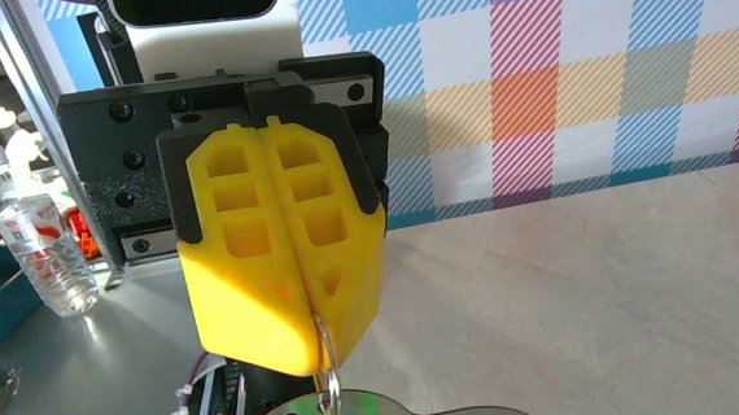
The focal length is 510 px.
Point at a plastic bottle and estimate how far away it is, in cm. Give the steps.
Location: (21, 208)
Edges: (7, 247), (58, 214)
Size in pixels = √((58 − 7)² + (247 − 214)²) = 61 px
True size ≈ 7.1 cm
Depth = focal length × true size / size in pixels = 510 × 7.1 / 61 = 59.4 cm
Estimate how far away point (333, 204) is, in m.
0.123
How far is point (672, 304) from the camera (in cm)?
49.6
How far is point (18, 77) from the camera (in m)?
0.609
